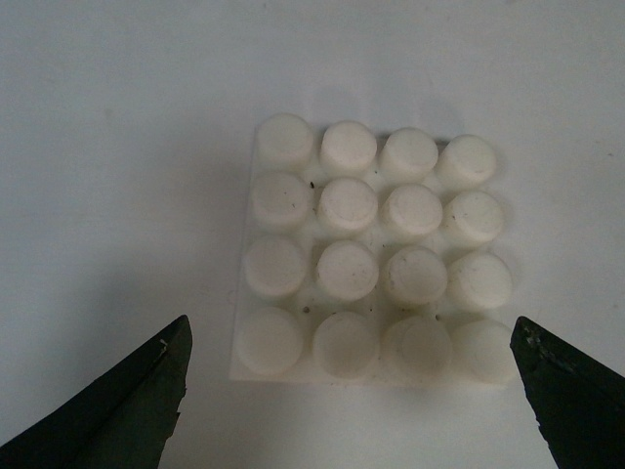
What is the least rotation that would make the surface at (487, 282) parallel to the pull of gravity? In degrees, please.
86°
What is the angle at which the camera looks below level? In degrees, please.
67°
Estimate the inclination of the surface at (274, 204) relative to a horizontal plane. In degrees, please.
7°
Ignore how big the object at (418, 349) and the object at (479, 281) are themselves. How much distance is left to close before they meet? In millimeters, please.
19 mm
